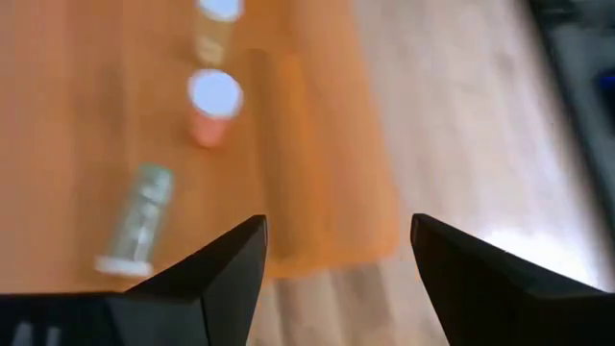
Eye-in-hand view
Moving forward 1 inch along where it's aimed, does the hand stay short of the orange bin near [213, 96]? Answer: Yes.
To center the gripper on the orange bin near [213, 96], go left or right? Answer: left
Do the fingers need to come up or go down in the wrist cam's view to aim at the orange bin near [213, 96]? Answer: up
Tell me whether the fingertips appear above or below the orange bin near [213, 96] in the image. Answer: Below.
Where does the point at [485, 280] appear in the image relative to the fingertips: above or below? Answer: Below.
